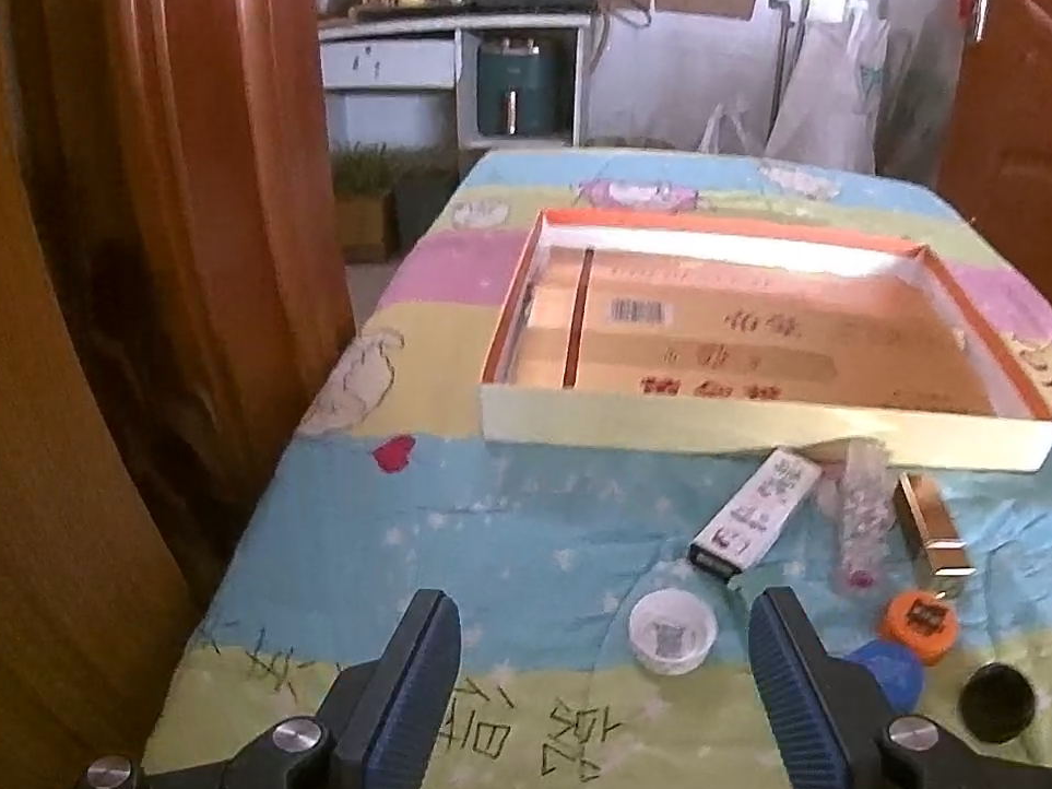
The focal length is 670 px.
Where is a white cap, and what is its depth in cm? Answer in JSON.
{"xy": [671, 629], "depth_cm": 23.9}
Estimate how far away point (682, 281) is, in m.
0.44
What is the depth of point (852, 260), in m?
0.48
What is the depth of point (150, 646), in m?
0.21
